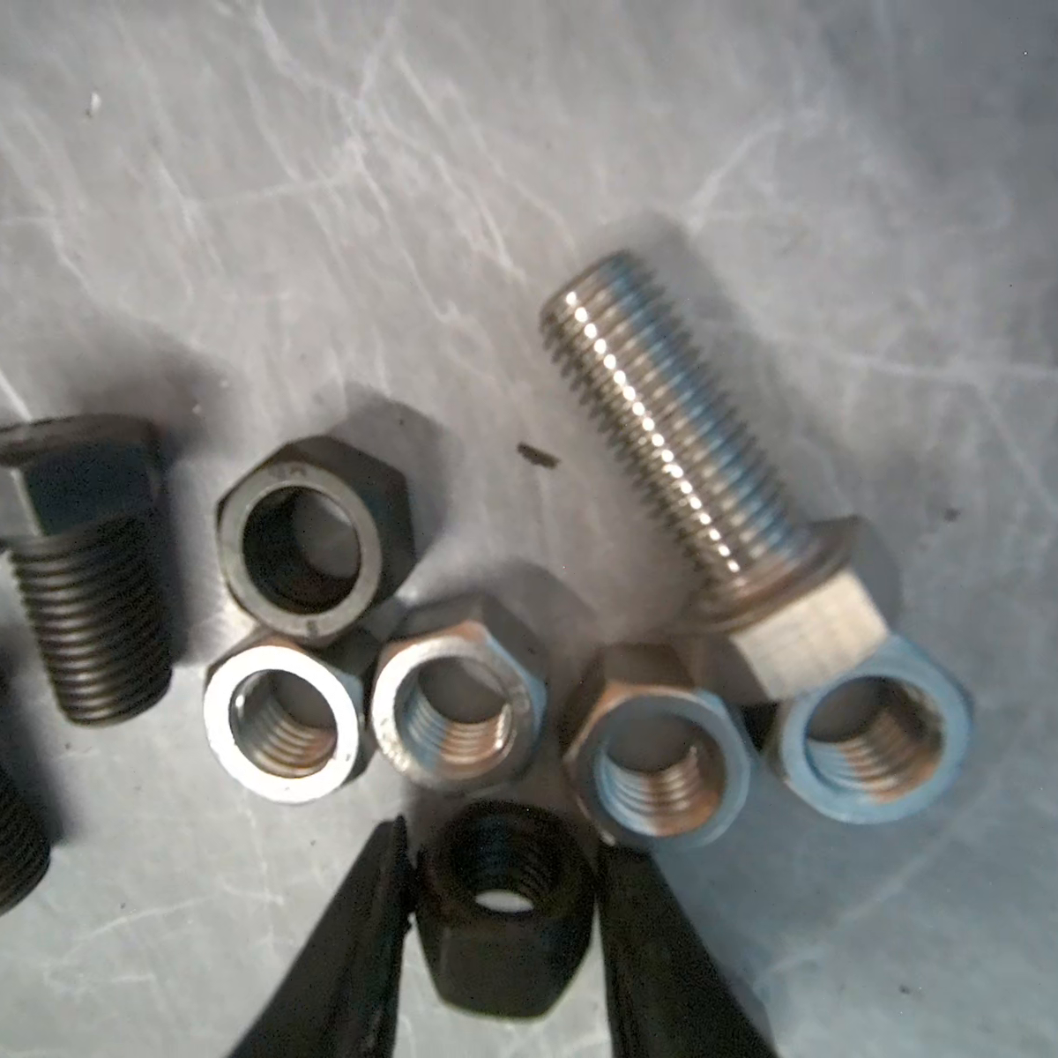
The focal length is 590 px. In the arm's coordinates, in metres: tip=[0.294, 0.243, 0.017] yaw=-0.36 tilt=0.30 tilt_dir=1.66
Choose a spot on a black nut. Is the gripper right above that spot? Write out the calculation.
Black nut: pixel (505, 960)
Where the gripper would land: (493, 851)
Offset right in the picture ≈ 0.004 m
Offset up in the picture ≈ -0.002 m
Picture right, in the arm's axes = (cos(yaw), sin(yaw)) = (cos(-0.36), sin(-0.36)) = (0.936, -0.352)
Picture up, in the arm's axes = (-sin(yaw), cos(yaw)) = (0.352, 0.936)
Move = offset right * picture right + offset up * picture up = 0.004 * (0.936, -0.352) + (-0.002) * (0.352, 0.936) = (0.003, -0.003) m
New position = tip + move = (0.294, 0.243) + (0.003, -0.003) = (0.297, 0.240) m
Length of the move = sqrt(0.003^2 + (-0.003)^2) = 0.004 m
Lined up (within 0.02 m)? 0.004 < 0.02, so yes
